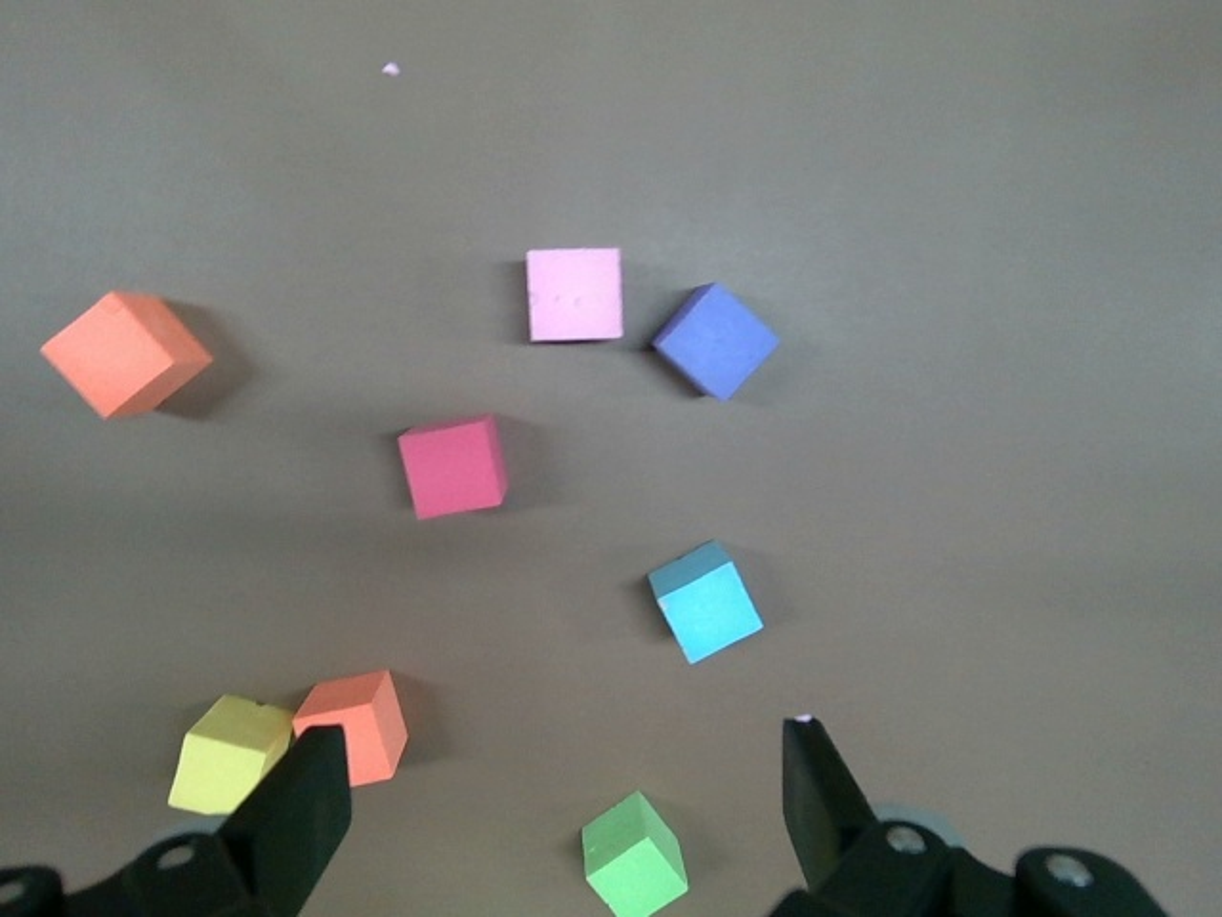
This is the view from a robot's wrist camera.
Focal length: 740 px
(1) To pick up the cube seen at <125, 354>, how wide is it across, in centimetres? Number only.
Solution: 7.9
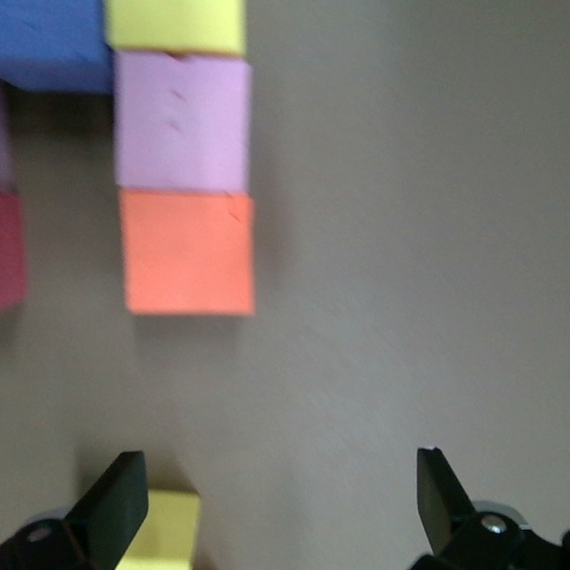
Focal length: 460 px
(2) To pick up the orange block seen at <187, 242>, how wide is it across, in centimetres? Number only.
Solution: 6.0
